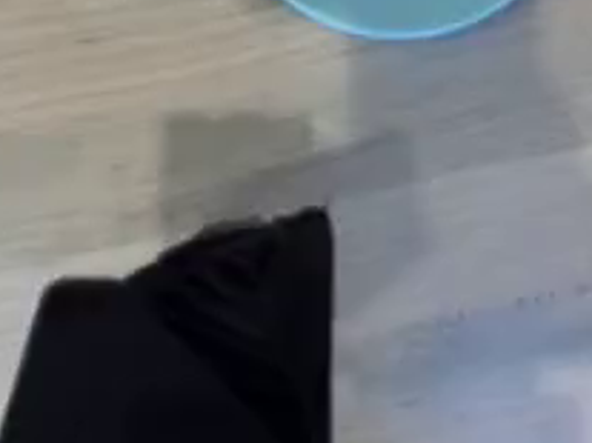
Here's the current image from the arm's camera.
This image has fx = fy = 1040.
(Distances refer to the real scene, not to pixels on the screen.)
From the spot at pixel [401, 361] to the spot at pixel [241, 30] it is 4.7 inches.
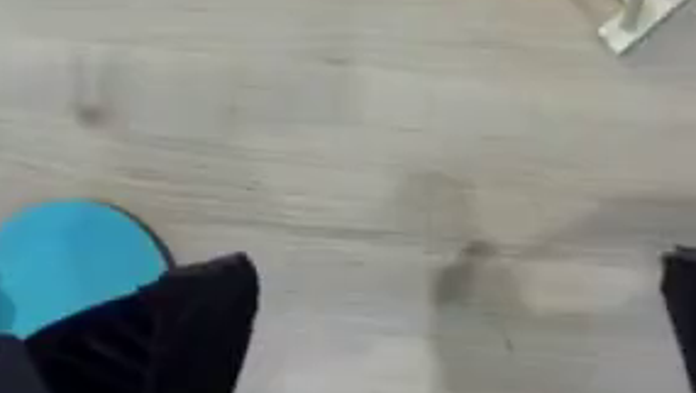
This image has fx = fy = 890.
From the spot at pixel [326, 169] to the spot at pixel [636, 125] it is 6.3 inches.
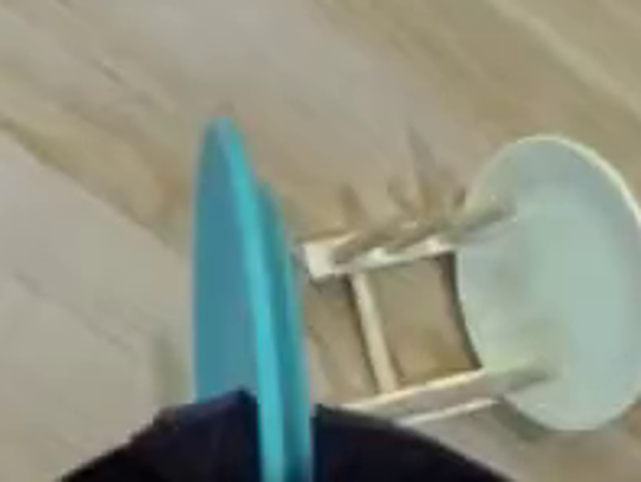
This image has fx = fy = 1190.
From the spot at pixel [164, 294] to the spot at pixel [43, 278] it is 1.9 inches.
